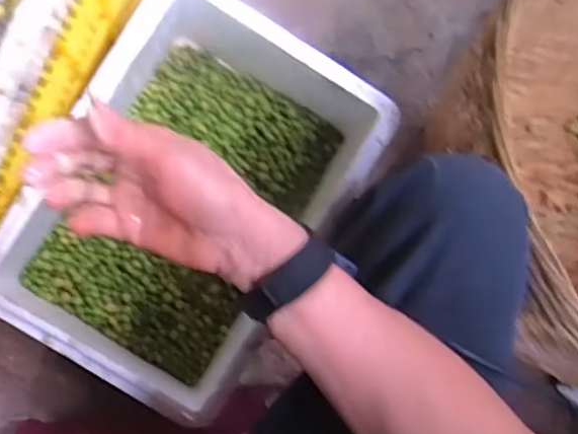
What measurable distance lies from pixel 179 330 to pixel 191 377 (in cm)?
6.4

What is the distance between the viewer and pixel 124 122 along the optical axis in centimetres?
32.1

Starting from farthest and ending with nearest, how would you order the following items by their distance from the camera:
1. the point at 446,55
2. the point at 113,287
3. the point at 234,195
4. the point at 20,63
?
the point at 446,55, the point at 113,287, the point at 20,63, the point at 234,195

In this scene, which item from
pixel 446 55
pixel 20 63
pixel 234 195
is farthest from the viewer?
pixel 446 55

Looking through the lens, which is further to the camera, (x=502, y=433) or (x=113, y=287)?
(x=113, y=287)

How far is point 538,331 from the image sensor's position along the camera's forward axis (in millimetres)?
565

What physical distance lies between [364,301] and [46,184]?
208mm

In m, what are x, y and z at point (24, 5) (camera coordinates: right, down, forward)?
(-0.216, -0.171, 0.453)

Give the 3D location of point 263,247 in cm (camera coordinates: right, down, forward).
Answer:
(-1.7, 1.9, 34.4)

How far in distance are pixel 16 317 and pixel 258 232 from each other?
391 millimetres

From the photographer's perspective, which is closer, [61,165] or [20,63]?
[61,165]

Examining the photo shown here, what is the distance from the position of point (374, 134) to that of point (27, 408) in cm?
57.7

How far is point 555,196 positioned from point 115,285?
0.676m

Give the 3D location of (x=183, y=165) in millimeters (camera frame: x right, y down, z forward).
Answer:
(-62, -29, 325)

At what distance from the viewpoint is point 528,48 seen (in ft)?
2.804

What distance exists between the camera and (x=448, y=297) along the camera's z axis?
1.491ft

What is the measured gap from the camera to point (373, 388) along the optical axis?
1.126 ft

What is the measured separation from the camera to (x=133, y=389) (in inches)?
23.88

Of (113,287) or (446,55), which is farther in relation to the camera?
(446,55)

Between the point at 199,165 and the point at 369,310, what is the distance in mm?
136

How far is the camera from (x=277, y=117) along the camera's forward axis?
2.550 ft

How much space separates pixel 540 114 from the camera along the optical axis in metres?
0.922

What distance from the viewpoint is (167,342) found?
0.722m
